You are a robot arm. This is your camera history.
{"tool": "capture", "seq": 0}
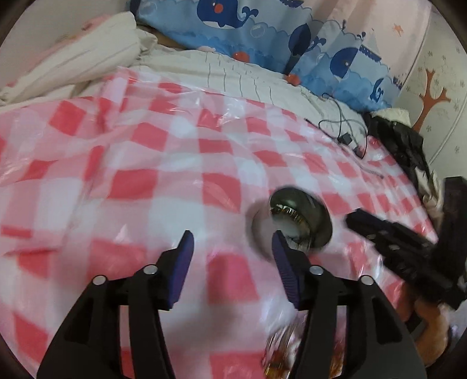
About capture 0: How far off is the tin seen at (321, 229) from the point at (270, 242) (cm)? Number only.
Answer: 8.2
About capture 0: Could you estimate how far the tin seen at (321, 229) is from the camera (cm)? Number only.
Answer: 21.9
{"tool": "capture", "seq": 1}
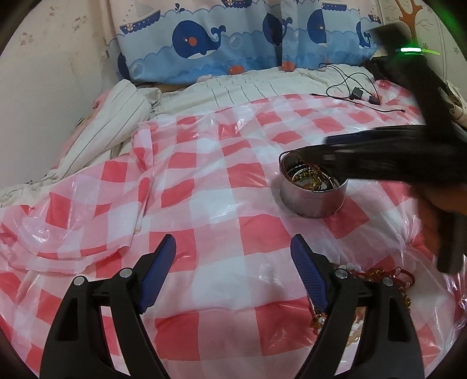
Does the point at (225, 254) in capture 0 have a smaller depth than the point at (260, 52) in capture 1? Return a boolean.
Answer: True
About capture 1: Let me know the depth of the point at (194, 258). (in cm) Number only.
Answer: 18.5
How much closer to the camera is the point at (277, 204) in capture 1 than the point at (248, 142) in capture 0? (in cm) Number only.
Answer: 12.2
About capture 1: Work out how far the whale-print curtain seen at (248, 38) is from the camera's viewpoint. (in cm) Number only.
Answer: 70.8
